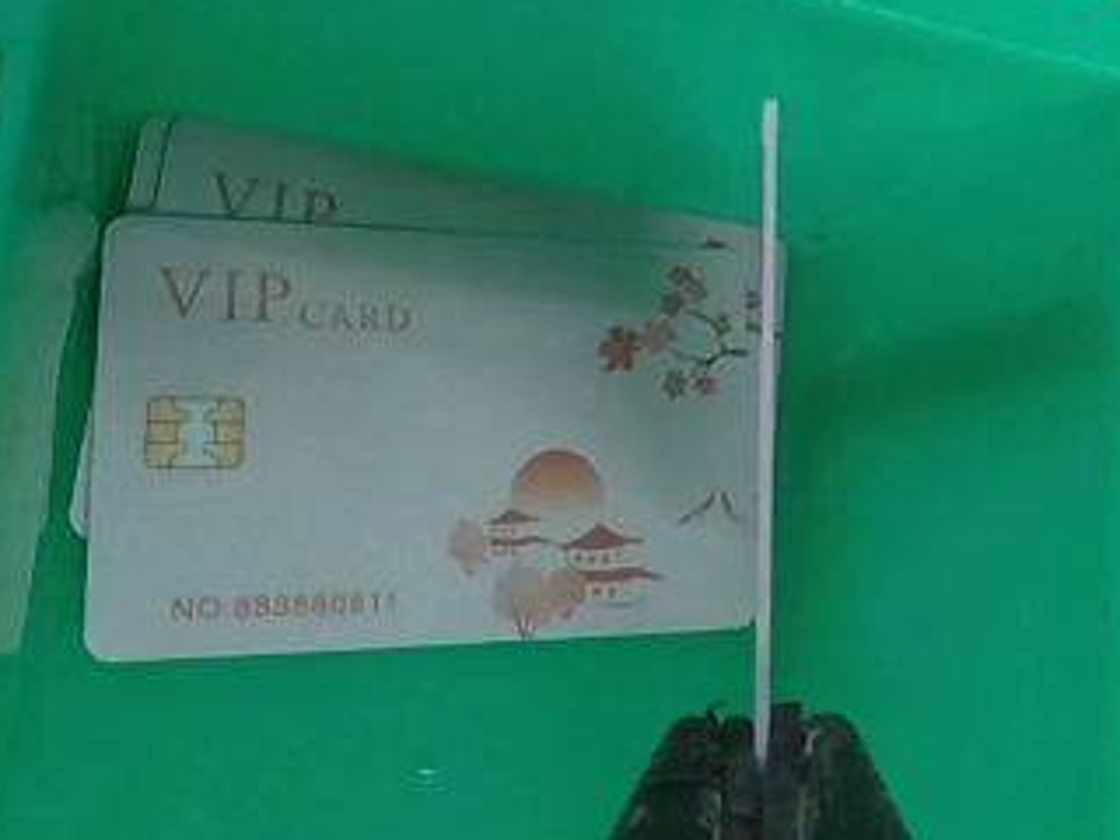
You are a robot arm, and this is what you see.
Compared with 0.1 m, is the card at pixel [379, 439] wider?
No.
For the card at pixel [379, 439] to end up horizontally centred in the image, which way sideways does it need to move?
Right.
